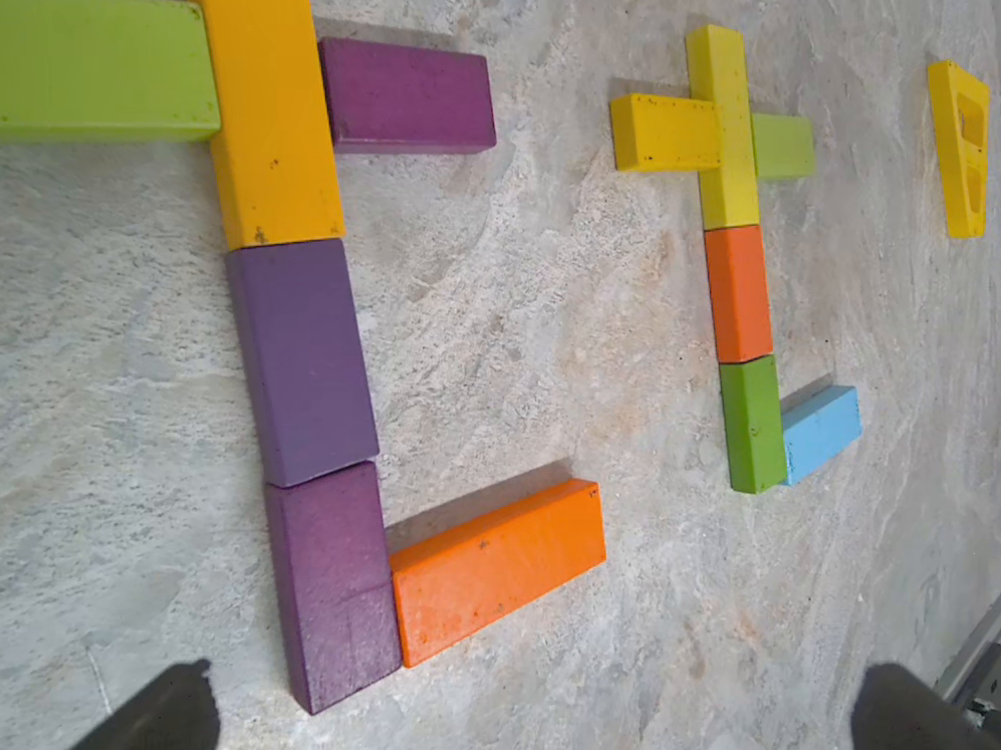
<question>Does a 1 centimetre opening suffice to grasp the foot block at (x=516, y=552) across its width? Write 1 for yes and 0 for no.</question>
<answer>0</answer>
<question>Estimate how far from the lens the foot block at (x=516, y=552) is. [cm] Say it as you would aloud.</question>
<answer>Twenty-two centimetres</answer>
